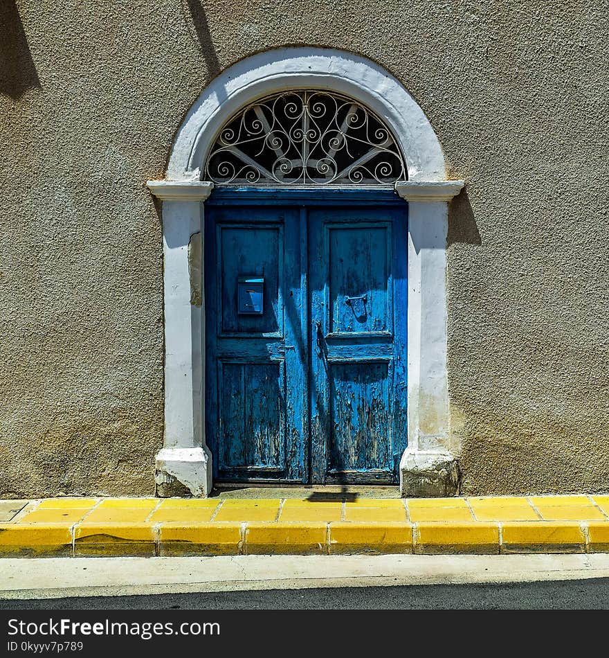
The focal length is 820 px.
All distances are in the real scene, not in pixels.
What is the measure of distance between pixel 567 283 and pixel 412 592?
2.47 m

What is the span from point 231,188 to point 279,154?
16.4 inches

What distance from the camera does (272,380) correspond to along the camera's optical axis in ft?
19.5

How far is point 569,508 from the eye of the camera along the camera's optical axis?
5.43 m

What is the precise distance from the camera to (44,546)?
513cm

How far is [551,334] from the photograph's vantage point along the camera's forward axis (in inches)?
224

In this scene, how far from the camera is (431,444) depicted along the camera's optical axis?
18.9ft

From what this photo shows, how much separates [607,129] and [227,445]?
3.47 m

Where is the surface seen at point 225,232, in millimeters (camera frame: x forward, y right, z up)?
(5859, -569, 693)

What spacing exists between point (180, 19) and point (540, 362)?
11.3 feet

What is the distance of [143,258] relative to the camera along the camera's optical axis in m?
5.72

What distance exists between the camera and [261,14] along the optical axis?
5.58 m

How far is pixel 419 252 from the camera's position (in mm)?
5695

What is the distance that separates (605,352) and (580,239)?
81 centimetres

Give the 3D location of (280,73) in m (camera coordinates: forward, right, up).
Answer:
(5.59, -0.16, 1.75)

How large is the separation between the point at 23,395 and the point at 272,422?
178cm

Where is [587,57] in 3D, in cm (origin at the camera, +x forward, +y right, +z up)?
(557, 193, 185)

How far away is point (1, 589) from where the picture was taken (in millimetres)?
4594
